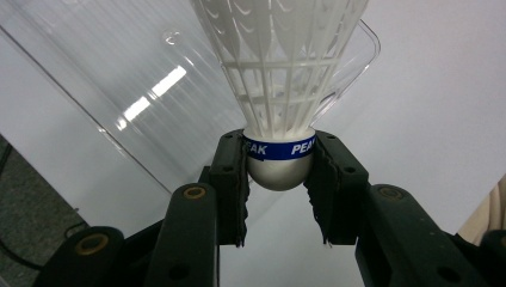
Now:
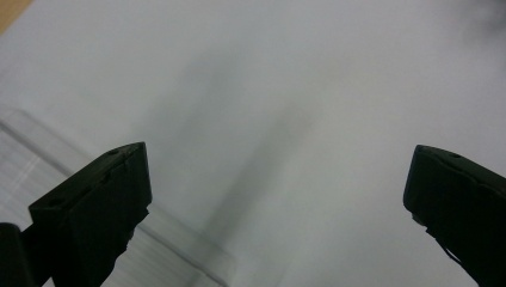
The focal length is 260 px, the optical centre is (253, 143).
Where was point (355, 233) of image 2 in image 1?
[433, 88]
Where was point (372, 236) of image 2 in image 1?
[447, 94]
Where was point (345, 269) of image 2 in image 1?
[418, 115]
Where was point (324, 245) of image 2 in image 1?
[405, 91]
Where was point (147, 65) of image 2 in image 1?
out of view
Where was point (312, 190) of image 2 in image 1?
[405, 43]
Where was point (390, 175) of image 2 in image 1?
[474, 49]
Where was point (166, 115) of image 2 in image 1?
out of view
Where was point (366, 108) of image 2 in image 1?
out of view
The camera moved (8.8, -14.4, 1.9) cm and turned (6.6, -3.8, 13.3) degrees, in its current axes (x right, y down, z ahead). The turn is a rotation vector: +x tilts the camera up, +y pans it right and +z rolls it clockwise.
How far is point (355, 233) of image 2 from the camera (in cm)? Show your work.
Same point in image 1: (433, 88)
Lens distortion: small
With the camera's turn undone = (433, 88) rotated by (-6.6, 3.8, -13.3) degrees = (439, 74)
Shift in y = 74 − 233 = -159 px
Pixels from centre = 74 − 143 = -69 px
Depth = (focal length × move down − pixels from centre × move ahead) / shift = (260 × (-14.4) − (-69) × 1.9) / (-159) = (-3744 − (-131.1)) / (-159) = -3612.9 / (-159) = 22.7 cm
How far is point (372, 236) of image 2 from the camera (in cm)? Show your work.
Same point in image 1: (447, 94)
Lens distortion: small
With the camera's turn undone = (447, 94) rotated by (-6.6, 3.8, -13.3) degrees = (456, 76)
Shift in y = 76 − 236 = -160 px
Pixels from centre = 76 − 143 = -67 px
Depth = (focal length × move down − pixels from centre × move ahead) / shift = (260 × (-14.4) − (-67) × 1.9) / (-160) = (-3744 − (-127.3)) / (-160) = -3616.7 / (-160) = 22.6 cm
